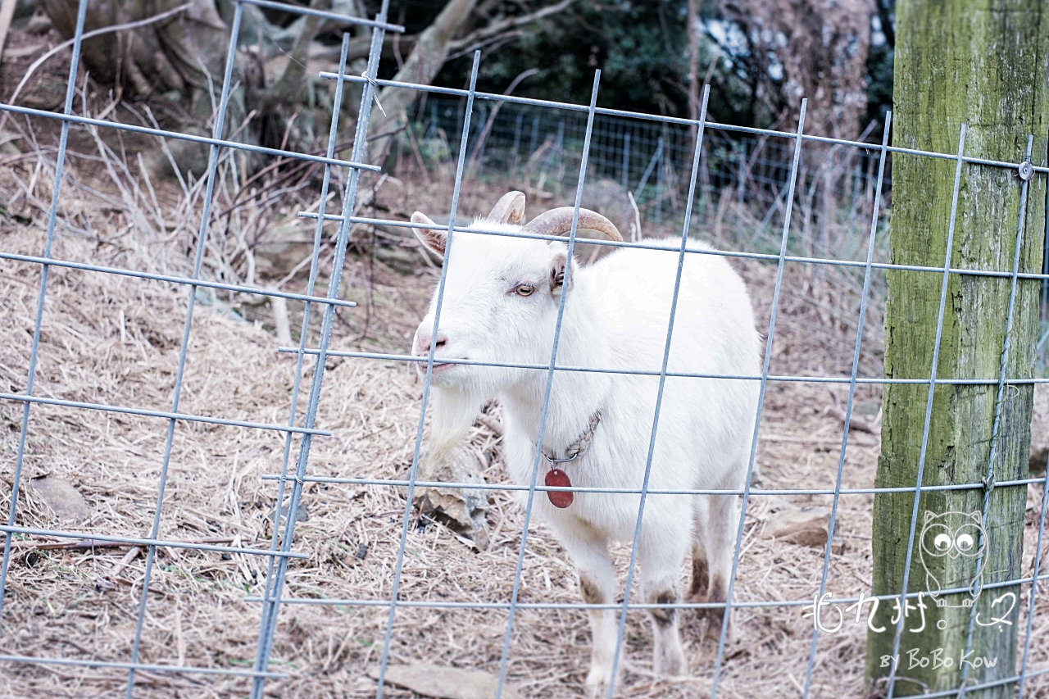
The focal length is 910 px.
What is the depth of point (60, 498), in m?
3.277
